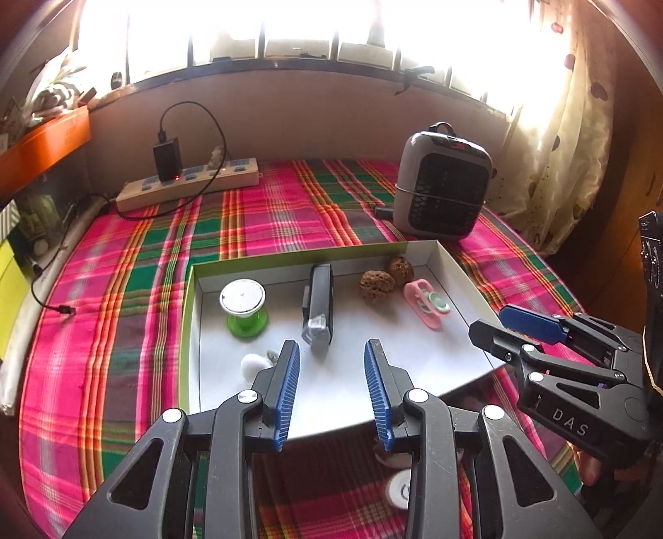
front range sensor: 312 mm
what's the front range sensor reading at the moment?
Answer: the front range sensor reads 312 mm.
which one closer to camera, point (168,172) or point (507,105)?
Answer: Point (168,172)
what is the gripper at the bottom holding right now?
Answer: nothing, it's open and empty
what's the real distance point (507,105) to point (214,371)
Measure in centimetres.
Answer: Around 88.0 cm
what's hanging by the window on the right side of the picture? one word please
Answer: curtain
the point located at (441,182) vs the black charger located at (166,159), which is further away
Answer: The black charger
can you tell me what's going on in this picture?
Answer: a robot gripper is reaching toward a shallow white box with a few small items in it, on a table with a bright plaid cloth, while another robot arm sits off to the right.
